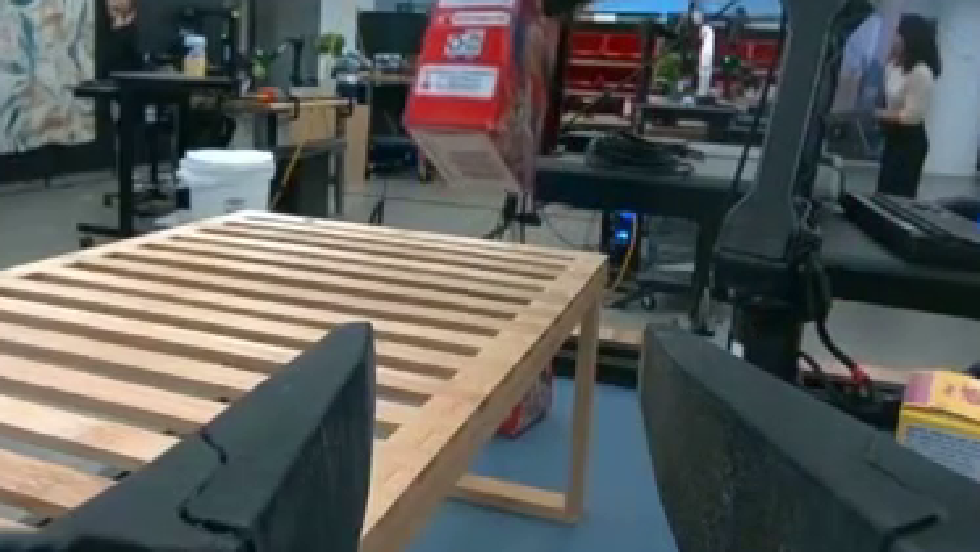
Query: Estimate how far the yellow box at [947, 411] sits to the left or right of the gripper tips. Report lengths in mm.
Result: 237 mm right
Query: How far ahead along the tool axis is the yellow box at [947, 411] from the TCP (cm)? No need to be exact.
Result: 25 cm
